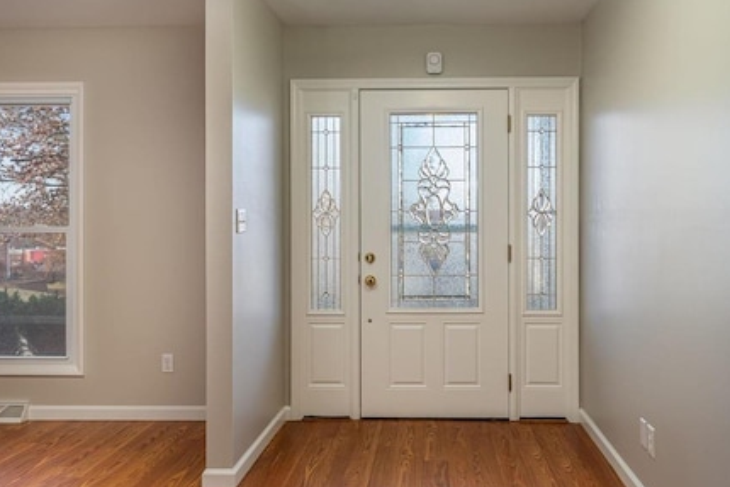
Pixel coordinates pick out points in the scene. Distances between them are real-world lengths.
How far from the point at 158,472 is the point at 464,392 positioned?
5.89 ft

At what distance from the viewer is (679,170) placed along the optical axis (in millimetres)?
2162

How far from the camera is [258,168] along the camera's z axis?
338 cm

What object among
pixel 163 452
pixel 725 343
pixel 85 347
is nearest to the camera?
pixel 725 343

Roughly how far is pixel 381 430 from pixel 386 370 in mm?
375

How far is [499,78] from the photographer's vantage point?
373 cm

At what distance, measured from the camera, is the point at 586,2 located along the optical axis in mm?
3275

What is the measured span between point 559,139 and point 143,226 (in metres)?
2.71

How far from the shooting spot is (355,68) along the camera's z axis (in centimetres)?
384

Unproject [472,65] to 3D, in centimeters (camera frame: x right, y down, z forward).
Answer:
(68, -113, 375)

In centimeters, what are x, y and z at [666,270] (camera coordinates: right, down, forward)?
(119, 11, 230)

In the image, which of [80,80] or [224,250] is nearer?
[224,250]

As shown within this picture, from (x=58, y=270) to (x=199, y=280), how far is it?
915mm

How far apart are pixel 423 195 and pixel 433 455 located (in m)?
1.55

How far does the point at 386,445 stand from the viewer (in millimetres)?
3468

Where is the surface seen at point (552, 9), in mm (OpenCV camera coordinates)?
(1091, -1364, 3399)

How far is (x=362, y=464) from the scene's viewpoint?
3.21 meters

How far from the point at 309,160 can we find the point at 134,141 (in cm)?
112

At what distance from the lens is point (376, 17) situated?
11.9 feet

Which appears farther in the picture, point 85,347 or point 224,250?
point 85,347

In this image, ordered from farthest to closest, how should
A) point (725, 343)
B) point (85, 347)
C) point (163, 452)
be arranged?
1. point (85, 347)
2. point (163, 452)
3. point (725, 343)

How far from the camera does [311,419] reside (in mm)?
3954

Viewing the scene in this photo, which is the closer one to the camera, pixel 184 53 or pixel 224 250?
pixel 224 250
